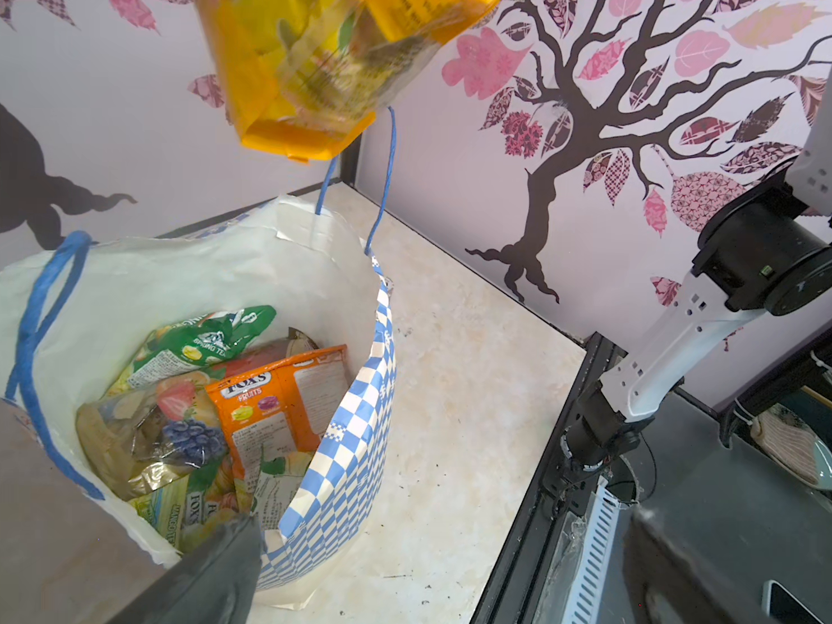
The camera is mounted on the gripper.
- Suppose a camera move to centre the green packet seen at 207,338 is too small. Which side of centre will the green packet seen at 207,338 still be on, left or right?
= left
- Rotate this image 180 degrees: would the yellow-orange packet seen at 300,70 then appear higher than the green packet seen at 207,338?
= no
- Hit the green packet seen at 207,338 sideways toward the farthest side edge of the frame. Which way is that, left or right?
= right
